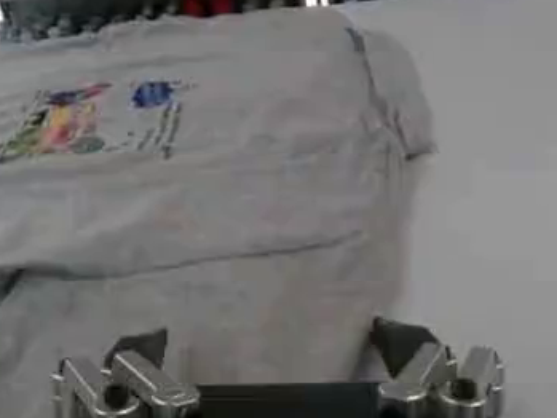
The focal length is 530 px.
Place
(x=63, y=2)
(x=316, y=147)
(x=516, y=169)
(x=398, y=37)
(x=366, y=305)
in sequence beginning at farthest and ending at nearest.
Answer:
(x=63, y=2) → (x=398, y=37) → (x=316, y=147) → (x=516, y=169) → (x=366, y=305)

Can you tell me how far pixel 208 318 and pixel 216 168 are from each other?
130 mm

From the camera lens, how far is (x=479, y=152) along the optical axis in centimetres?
33.5

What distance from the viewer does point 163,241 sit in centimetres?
29.2

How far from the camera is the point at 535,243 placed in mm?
264

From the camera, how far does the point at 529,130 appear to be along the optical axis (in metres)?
0.351

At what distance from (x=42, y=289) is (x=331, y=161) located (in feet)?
0.610

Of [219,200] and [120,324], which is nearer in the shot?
[120,324]

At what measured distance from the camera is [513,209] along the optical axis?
0.940 ft

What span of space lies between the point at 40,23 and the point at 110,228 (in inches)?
54.39

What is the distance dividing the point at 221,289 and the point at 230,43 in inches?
13.54

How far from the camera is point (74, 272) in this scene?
278 mm

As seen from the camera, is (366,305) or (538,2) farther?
(538,2)

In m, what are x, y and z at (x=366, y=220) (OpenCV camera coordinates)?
(0.047, 0.007, 0.291)

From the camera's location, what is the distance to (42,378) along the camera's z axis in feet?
0.744

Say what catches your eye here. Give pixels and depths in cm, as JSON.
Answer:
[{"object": "T-shirt", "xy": [144, 181], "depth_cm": 34.5}]

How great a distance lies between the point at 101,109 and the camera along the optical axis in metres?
0.445

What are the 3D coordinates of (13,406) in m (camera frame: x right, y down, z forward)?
(-0.112, 0.083, 0.216)
